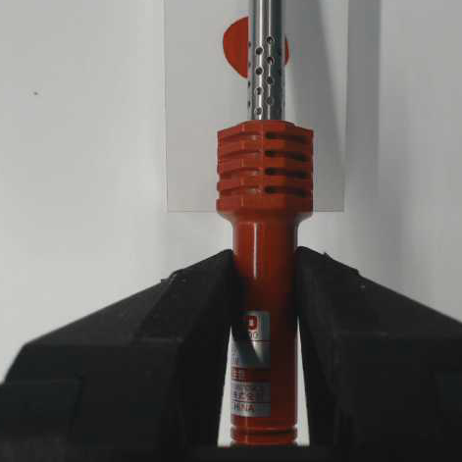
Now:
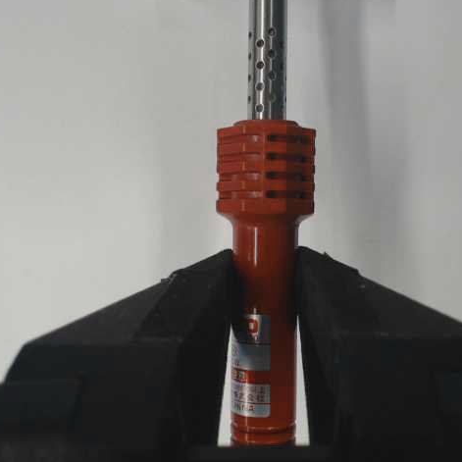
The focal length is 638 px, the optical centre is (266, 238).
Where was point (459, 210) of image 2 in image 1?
hidden
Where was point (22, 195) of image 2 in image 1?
hidden
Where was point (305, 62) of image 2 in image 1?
hidden
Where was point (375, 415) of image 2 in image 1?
on the gripper
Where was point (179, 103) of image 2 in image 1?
hidden
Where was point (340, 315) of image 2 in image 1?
on the gripper
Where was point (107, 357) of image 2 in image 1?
on the gripper
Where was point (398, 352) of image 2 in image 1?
on the gripper
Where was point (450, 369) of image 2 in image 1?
on the gripper
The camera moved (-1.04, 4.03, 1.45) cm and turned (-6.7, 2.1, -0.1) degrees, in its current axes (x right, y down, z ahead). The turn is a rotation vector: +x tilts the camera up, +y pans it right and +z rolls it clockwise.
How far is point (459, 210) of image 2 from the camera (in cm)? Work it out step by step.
Match in image 1: hidden, so can't triangulate
Depth ≈ 22.6 cm
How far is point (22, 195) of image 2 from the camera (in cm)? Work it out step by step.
Match in image 1: hidden, so can't triangulate
Depth ≈ 21.2 cm
